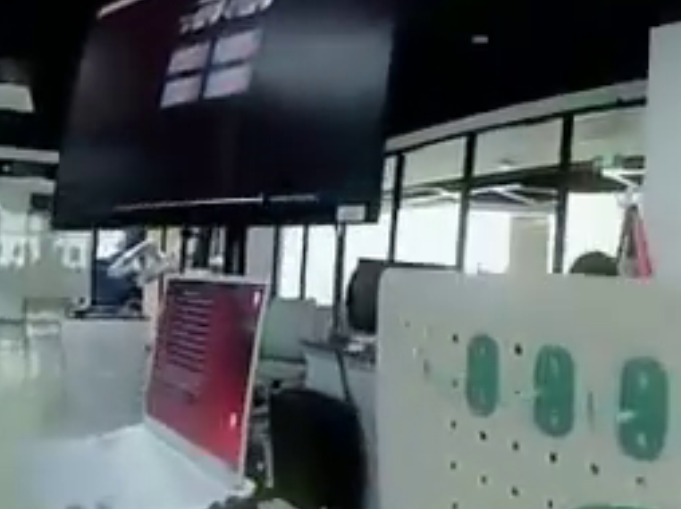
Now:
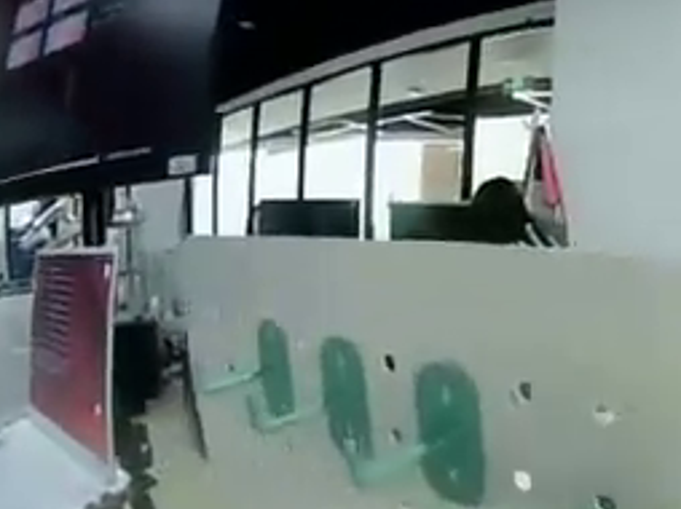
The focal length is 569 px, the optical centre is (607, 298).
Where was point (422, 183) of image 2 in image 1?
[511, 254]
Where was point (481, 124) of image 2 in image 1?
[573, 199]
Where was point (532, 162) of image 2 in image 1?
[625, 239]
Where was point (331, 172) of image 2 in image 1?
[423, 237]
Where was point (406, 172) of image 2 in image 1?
[495, 243]
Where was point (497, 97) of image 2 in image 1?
[587, 174]
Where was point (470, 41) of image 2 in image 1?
[563, 118]
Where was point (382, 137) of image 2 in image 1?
[473, 207]
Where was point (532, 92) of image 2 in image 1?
[622, 170]
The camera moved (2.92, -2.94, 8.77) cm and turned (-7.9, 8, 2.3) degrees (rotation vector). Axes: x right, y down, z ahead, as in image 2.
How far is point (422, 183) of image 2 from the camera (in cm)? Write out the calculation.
Match in image 1: (511, 254)
Lens distortion: too large to triangulate
Depth by eye ≈ 401.7 cm
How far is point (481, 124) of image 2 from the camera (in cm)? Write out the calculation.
Match in image 1: (573, 199)
Lens distortion: too large to triangulate
Depth by eye ≈ 372.5 cm
